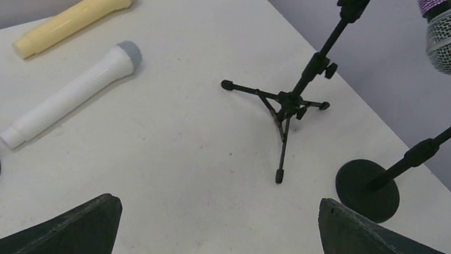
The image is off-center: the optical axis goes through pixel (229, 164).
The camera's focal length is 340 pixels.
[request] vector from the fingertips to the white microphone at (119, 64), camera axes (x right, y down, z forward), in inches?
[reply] [-6.2, -6.6, 14.0]
